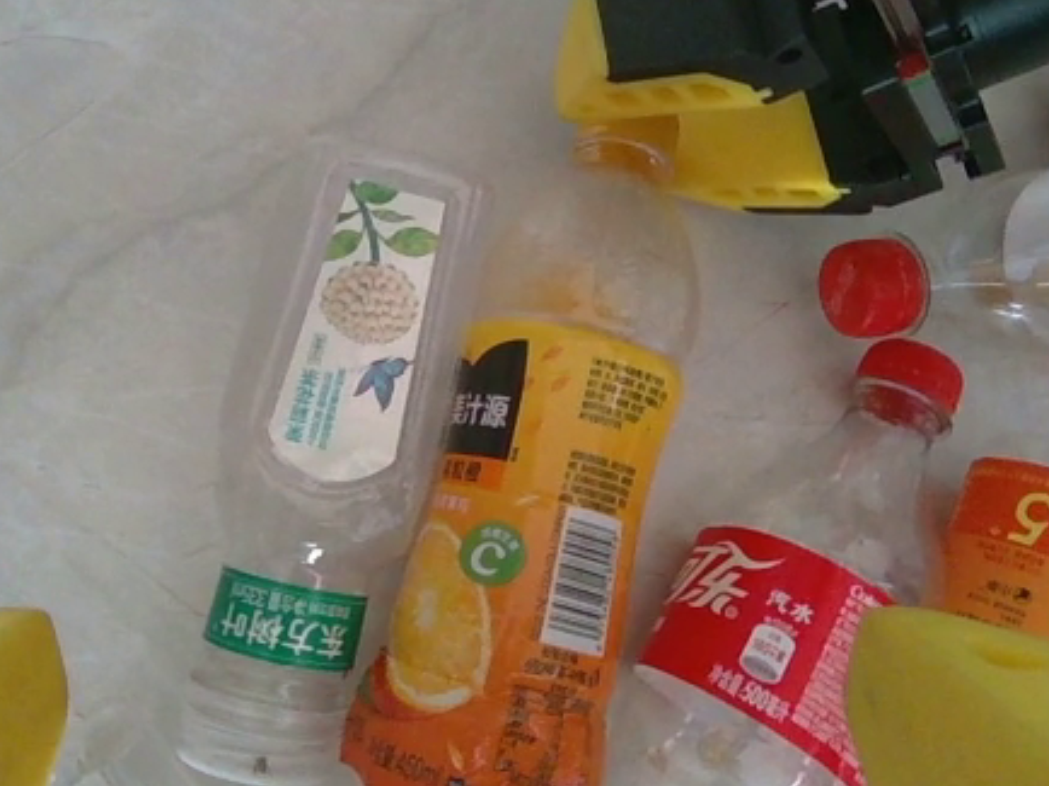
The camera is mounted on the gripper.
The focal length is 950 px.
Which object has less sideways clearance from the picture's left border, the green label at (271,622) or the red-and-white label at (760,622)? the green label
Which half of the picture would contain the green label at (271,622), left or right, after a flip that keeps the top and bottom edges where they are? right
